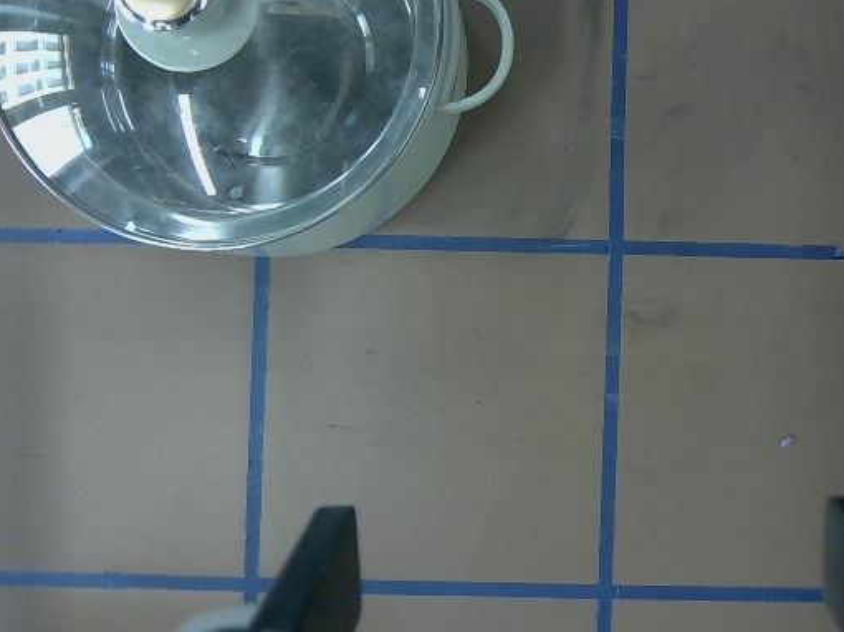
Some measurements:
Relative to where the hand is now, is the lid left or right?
Left
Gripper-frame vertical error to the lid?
Up 145mm
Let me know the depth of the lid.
346mm
